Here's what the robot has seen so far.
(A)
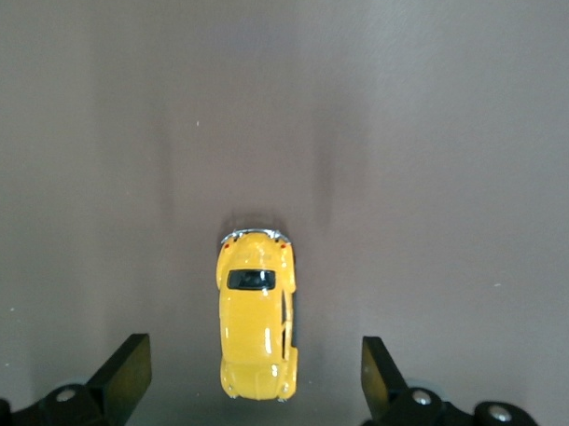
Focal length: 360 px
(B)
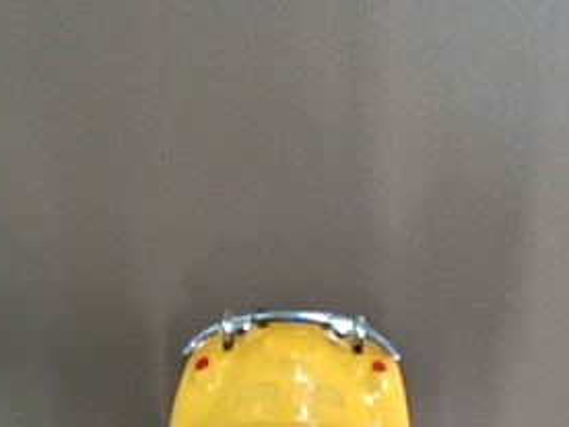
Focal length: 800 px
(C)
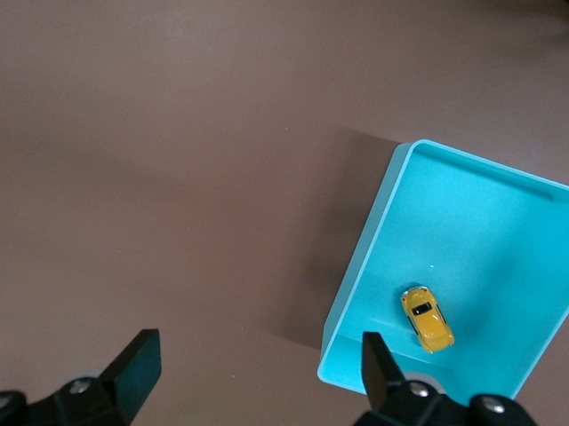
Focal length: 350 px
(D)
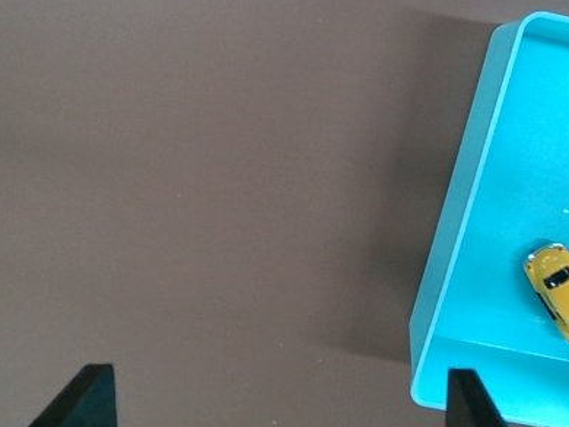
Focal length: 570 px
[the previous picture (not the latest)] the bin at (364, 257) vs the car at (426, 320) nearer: the bin
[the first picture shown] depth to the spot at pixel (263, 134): 21cm
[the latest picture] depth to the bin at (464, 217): 41cm
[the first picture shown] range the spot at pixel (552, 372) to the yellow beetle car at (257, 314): 19cm
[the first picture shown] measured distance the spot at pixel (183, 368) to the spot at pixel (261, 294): 10cm
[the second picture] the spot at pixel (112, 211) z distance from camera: 16cm
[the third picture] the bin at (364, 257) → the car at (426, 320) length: 17cm
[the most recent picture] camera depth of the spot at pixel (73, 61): 50cm
